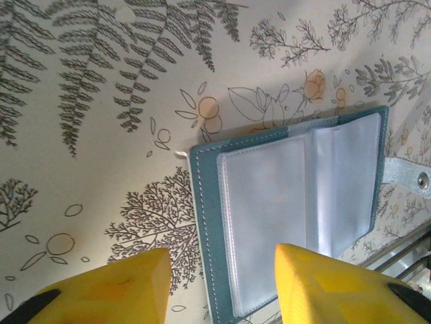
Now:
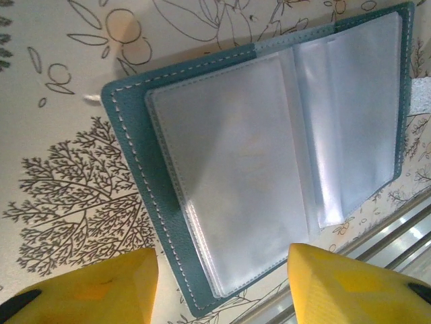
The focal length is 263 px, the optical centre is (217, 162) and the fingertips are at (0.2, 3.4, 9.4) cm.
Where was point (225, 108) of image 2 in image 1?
[265, 170]
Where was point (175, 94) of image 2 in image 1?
[236, 158]
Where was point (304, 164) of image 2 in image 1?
[309, 214]
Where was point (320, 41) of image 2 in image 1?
[330, 129]
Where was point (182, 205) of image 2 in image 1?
[225, 238]
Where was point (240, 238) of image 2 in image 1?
[259, 268]
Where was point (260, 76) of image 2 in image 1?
[289, 150]
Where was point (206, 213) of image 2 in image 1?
[240, 246]
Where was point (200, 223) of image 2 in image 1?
[235, 252]
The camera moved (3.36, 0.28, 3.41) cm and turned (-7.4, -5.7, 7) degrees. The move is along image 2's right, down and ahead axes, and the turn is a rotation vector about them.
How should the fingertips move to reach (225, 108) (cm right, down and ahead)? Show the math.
Same point in image 1: (265, 170)
Lens distortion: small
With the camera's turn undone = (265, 170) rotated by (7.4, 5.7, -7) degrees = (292, 128)
Disparity in x = 292 − 225 = 67 px
Pixels from centre = 292 − 217 = 75 px
Depth = (focal length × move right − pixels from centre × move ahead) ÷ disparity = (263 × 3.36 − 75 × 3.41) ÷ 67 = (883.68 − 255.75) ÷ 67 = 627.93 ÷ 67 = 9.4 cm
Right of the camera = (x − centre x) × depth ÷ focal length = (225 − 217) × 9.4 ÷ 263 = 0.3 cm
Down from the camera = (y − centre y) × depth ÷ focal length = (108 − 162) × 9.4 ÷ 263 = -1.9 cm
From the fingertips = (right, down, depth) − fingertips = (0.3, -1.9, 9.4) − (0.2, 3.4, 9.4) = (0.1, -5.3, 0.0) cm
If I closed now, would that point be between the fingertips? no
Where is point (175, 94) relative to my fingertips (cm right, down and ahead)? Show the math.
Same point in image 1: (236, 158)
Lens distortion: small
With the camera's turn undone = (236, 158) rotated by (7.4, 5.7, -7) degrees = (260, 120)
Disparity in x = 260 − 175 = 85 px
Pixels from centre = 260 − 217 = 43 px
Depth = (focal length × move right − pixels from centre × move ahead) ÷ disparity = (263 × 3.36 − 43 × 3.41) ÷ 85 = (883.68 − 146.63) ÷ 85 = 737.05 ÷ 85 = 8.7 cm
Right of the camera = (x − centre x) × depth ÷ focal length = (175 − 217) × 8.7 ÷ 263 = -1.4 cm
Down from the camera = (y − centre y) × depth ÷ focal length = (94 − 162) × 8.7 ÷ 263 = -2.2 cm
From the fingertips = (right, down, depth) − fingertips = (-1.4, -2.2, 8.7) − (0.2, 3.4, 9.4) = (-1.6, -5.6, -0.7) cm
If I closed now, would that point be between the fingertips? no
